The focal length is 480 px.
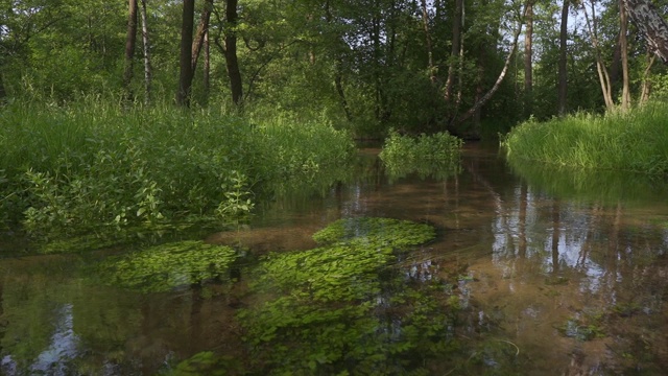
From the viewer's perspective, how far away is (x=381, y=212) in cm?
531

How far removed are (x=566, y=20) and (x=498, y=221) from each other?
18.3 metres

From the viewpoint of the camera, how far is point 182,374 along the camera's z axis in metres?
1.89

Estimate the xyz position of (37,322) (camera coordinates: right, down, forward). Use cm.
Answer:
(-147, 67, 237)

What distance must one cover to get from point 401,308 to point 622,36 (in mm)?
14976

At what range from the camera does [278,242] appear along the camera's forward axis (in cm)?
395

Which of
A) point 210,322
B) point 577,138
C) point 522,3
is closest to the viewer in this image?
point 210,322

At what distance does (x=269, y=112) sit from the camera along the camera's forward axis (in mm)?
12836

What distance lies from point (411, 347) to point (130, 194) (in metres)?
3.60

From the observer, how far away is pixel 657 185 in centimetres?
712

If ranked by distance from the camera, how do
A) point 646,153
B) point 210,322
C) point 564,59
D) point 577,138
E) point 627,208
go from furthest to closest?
point 564,59
point 577,138
point 646,153
point 627,208
point 210,322

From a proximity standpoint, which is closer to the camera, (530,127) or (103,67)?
(530,127)

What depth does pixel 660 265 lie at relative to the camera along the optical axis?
10.6ft

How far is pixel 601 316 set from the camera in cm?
238

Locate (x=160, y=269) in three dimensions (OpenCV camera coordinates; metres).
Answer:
(-1.17, 0.55, 3.22)

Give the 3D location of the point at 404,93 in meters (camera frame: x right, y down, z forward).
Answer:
(3.15, -4.22, 21.31)

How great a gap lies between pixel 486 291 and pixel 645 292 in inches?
35.2

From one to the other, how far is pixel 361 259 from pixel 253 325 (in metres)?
1.27

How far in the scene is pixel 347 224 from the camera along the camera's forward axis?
4680 millimetres

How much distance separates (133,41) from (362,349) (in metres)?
19.1

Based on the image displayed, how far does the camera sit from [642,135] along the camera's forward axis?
889cm

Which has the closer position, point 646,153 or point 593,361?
point 593,361

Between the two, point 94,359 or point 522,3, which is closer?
point 94,359
